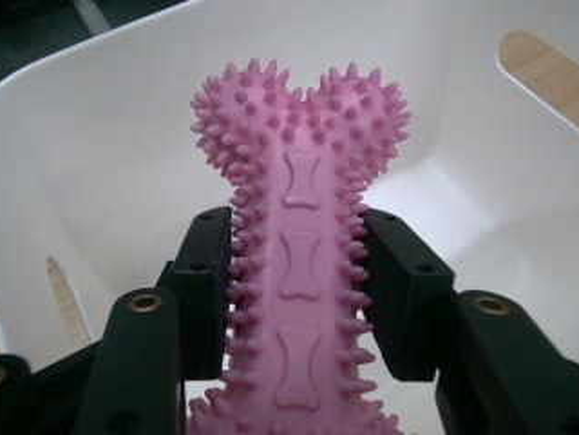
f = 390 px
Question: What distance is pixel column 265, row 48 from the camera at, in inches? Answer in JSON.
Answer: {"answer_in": 7.5}

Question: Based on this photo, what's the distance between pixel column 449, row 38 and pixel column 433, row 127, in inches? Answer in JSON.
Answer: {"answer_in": 2.5}

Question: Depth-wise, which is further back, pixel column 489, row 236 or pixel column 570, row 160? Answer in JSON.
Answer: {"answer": "pixel column 489, row 236"}

